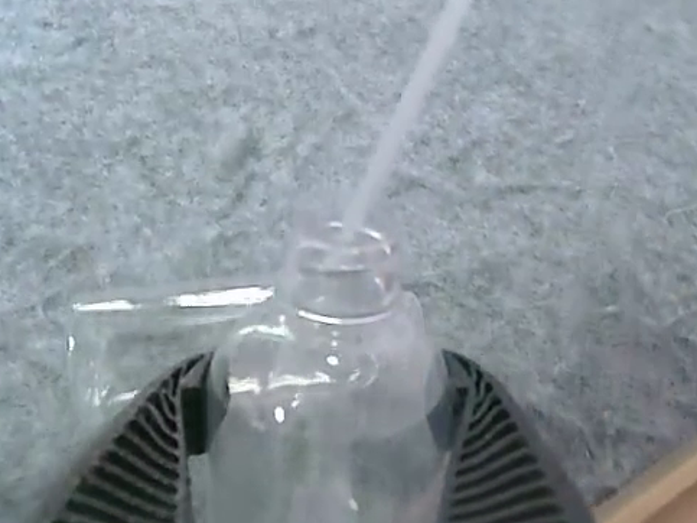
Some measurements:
[INFO] farthest of the spot at pixel column 505, row 411 and the spot at pixel column 127, row 83: spot at pixel column 127, row 83
[INFO] the spot at pixel column 544, row 253 camera depth (millimeters): 272
[INFO] the spot at pixel column 371, row 133 observed depth (millimeters): 289
[INFO] the spot at pixel column 29, row 48 camera distance (millimeters): 288
[INFO] Euclidean distance the spot at pixel column 544, row 253 to the spot at pixel column 29, row 48 (millimeters): 240
[INFO] depth at the spot at pixel column 175, row 35 (millimeters): 303
[INFO] range to the spot at pixel column 299, row 172 (millimeters): 272
[INFO] line length the spot at pixel column 175, row 35 to the spot at pixel column 371, row 133 (millimeters): 104
